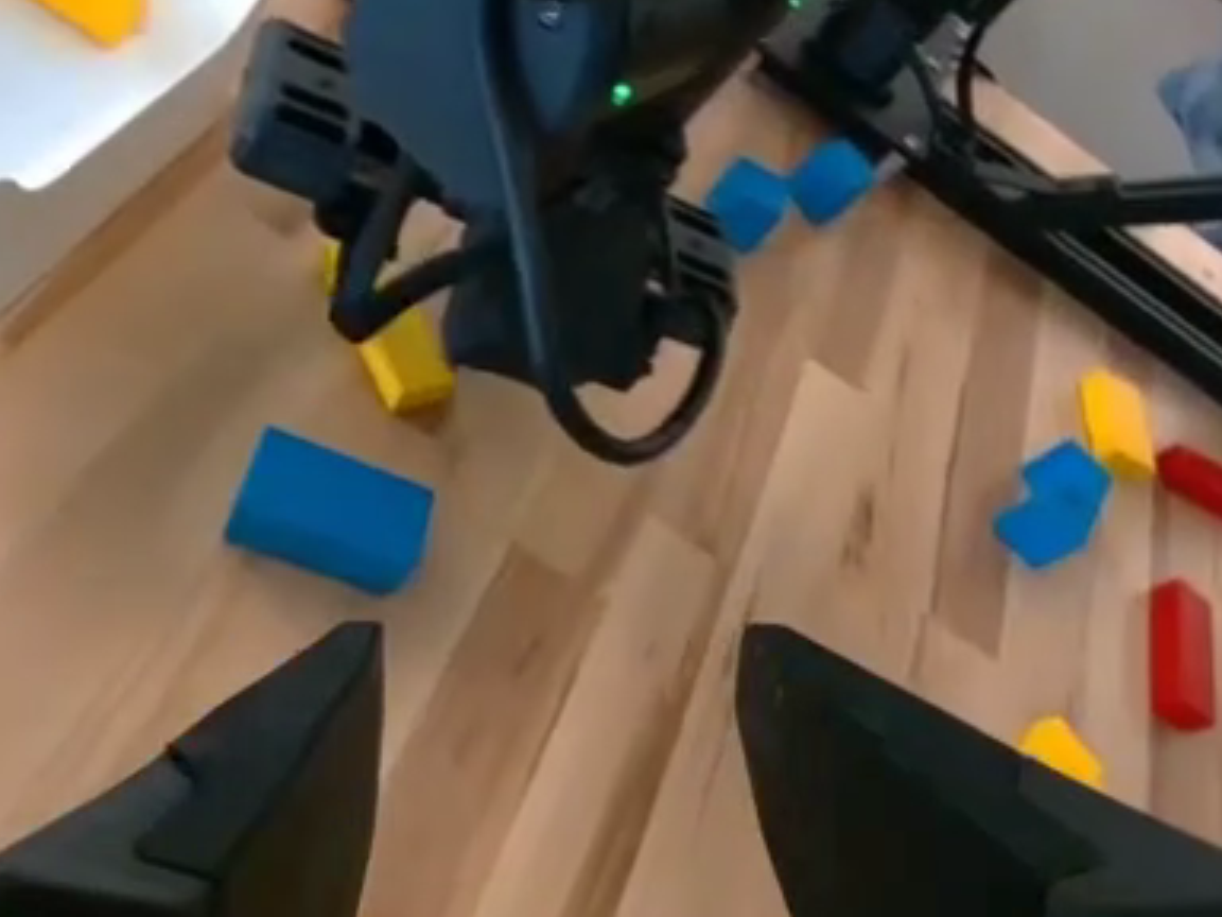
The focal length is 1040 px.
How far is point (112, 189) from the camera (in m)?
0.37
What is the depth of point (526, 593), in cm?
38.4
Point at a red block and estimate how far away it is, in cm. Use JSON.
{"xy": [1182, 616], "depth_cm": 51.1}
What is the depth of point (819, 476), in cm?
47.7
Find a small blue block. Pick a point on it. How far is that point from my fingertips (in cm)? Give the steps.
Where the fingertips would meet: pixel (579, 677), depth ≈ 11.0 cm
Small blue block: pixel (332, 514), depth ≈ 33.1 cm
Ahead = object depth - fingertip depth = 33.1 - 11.0 = 22.1 cm
Right of the fingertips ≈ -5.9 cm
Down from the fingertips ≈ -1.4 cm
Total distance = sqrt(ahead^2 + right^2 + down^2) = sqrt(22.1^2 + (-5.9)^2 + (-1.4)^2) = 22.9 cm
